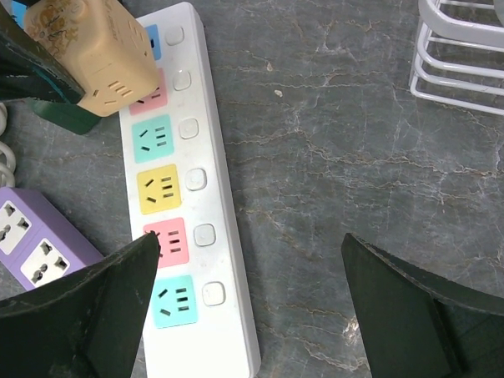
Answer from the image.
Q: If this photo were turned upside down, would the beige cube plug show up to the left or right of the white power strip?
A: Right
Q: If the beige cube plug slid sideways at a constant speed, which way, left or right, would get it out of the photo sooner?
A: Left
